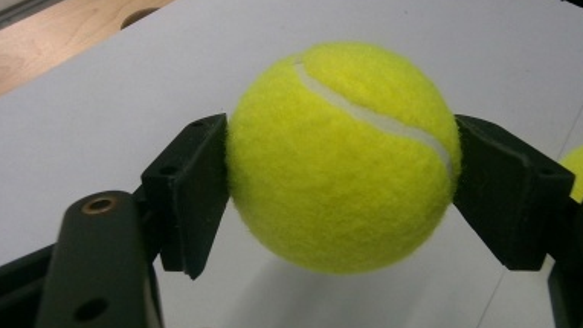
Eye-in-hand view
Prompt: Along the viewing direction, how far away is the ball, in mm? Format: JSON
Response: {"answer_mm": 63}

Prompt: Looking at the ball, how wide is it, in mm? Format: JSON
Response: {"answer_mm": 55}

